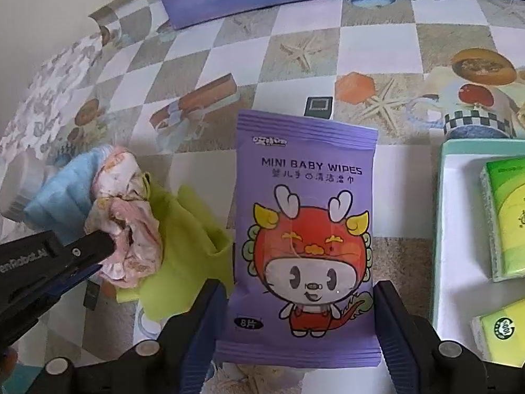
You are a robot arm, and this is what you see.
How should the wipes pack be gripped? Grip it gently by its sides so the soft pack isn't squashed or torn.
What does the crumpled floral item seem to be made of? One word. Fabric
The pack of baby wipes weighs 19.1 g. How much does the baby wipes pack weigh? 19.1 g
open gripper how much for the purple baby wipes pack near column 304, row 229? 2.0 inches
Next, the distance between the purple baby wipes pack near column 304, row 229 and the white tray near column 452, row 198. 4.2 inches
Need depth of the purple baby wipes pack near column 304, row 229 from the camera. 4.6 inches
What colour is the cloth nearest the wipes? Yellow-green
